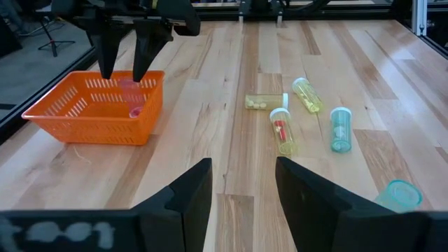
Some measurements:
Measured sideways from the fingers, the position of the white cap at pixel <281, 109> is 6 cm to the right.
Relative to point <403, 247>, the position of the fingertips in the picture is higher.
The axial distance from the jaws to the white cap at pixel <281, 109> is 20 cm.
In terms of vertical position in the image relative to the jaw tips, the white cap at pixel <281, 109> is further up.
